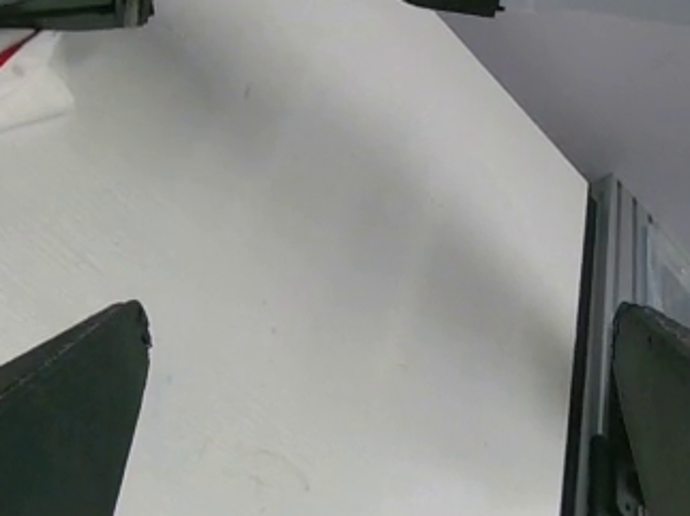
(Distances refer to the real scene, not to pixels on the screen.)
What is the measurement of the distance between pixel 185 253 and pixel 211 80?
128 mm

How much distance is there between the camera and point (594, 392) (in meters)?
0.682

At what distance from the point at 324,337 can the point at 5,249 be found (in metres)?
0.189

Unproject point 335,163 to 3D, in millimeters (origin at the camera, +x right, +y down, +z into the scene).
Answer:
(-6, -65, 574)

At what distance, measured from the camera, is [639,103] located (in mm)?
841

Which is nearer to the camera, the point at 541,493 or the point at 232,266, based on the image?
the point at 232,266

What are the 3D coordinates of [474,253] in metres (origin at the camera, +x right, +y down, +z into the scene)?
(0.101, -0.004, 0.649)

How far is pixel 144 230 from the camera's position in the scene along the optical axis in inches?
17.30

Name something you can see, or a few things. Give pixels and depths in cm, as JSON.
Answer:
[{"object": "black rail", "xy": [579, 446], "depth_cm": 64.3}]

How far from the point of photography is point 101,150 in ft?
1.448

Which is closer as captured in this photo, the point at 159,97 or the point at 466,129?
the point at 159,97

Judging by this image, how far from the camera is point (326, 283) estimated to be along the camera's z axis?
0.518 m

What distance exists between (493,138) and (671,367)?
65.3 cm

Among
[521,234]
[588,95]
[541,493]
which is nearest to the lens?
[541,493]

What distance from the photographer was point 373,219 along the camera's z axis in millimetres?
578

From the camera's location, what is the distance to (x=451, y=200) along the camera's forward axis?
2.161 ft

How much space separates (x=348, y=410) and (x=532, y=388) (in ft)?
0.652

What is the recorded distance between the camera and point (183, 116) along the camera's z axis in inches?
19.38
